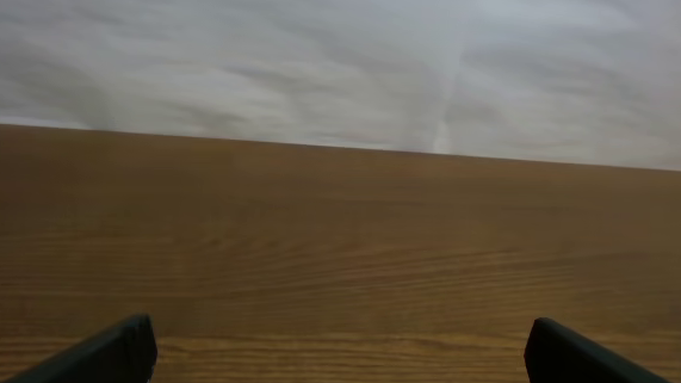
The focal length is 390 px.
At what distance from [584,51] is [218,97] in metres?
0.575

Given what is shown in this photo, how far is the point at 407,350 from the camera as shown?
0.305m

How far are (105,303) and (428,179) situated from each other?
0.438 metres

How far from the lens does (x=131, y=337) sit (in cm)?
8.8

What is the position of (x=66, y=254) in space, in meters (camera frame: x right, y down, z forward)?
(-0.253, 0.058, 0.350)

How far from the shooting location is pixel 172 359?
0.273 meters

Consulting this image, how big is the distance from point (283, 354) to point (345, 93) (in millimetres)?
425

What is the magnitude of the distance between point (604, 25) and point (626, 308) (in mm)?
441

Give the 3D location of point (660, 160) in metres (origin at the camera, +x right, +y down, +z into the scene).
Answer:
(0.608, -0.059, 0.736)

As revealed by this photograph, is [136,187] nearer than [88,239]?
No

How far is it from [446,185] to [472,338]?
0.934ft

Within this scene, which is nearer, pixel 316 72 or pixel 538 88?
pixel 316 72

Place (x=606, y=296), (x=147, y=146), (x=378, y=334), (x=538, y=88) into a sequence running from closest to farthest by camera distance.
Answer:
(x=378, y=334) → (x=606, y=296) → (x=147, y=146) → (x=538, y=88)

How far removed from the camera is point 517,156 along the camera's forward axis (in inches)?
27.40

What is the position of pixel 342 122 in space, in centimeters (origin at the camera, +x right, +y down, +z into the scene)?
(0.4, -11.2, 63.1)

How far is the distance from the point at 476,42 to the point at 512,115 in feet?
0.472

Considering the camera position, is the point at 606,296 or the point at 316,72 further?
the point at 316,72

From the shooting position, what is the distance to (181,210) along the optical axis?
434 millimetres

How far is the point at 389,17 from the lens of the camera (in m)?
0.557

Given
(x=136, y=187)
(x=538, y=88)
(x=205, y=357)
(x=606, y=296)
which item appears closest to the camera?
(x=205, y=357)

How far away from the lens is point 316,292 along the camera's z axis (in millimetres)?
350

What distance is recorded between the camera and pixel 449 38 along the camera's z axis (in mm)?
581

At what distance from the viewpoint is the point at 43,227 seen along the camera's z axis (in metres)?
0.380
